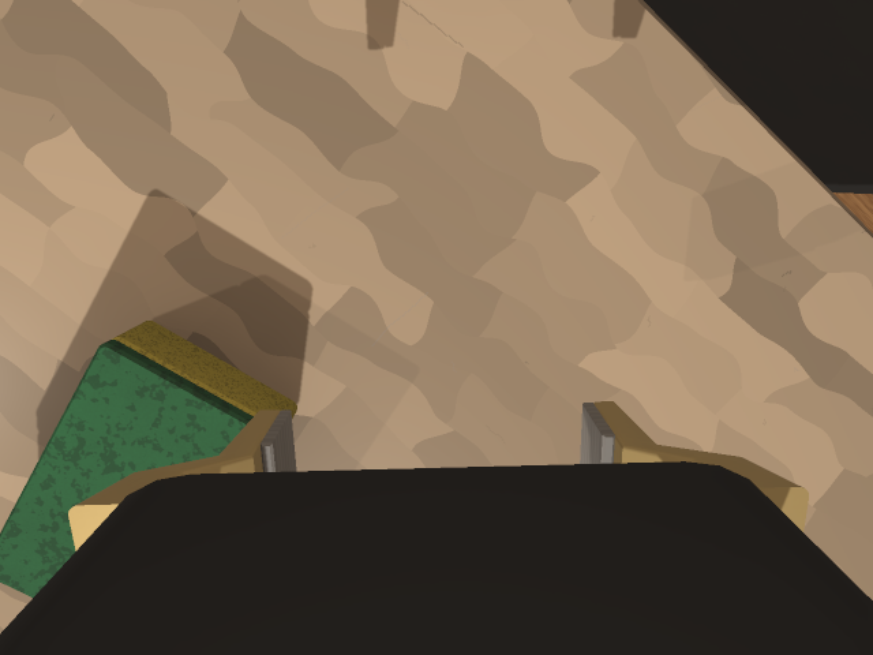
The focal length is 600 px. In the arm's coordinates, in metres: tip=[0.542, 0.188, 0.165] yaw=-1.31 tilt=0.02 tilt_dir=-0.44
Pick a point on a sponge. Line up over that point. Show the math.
Sponge: at (126, 431)
Where the gripper would land: (432, 353)
Offset right in the picture ≈ -0.095 m
Offset up in the picture ≈ -0.012 m
Picture right, in the arm's axes = (cos(yaw), sin(yaw)) = (cos(-1.31), sin(-1.31)) = (0.258, -0.966)
Picture up, in the arm's axes = (-sin(yaw), cos(yaw)) = (0.966, 0.258)
Move = offset right × picture right + offset up × picture up = -0.095 × (0.258, -0.966) + (-0.012) × (0.966, 0.258) = (-0.036, 0.089) m
Target = tip + move = (0.542, 0.188) + (-0.036, 0.089) = (0.506, 0.277) m
Length of the move = √((-0.036)² + 0.089²) = 0.096 m
Already lined up (within 0.02 m)? 0.096 ≥ 0.02, so no
